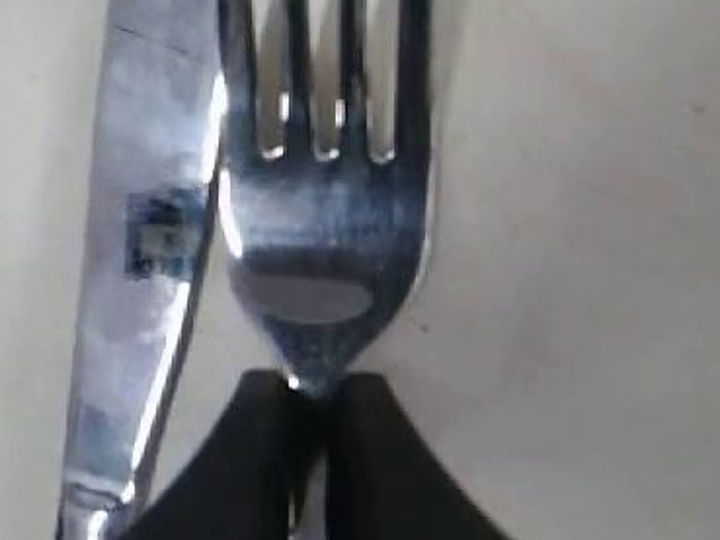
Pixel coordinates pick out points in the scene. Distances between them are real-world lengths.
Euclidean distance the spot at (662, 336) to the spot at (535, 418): 1.9 cm
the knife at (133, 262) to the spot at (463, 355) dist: 4.6 cm
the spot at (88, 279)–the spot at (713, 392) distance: 8.2 cm
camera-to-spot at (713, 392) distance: 12.1 cm
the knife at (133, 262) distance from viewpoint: 12.9 cm
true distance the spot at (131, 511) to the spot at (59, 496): 1.2 cm
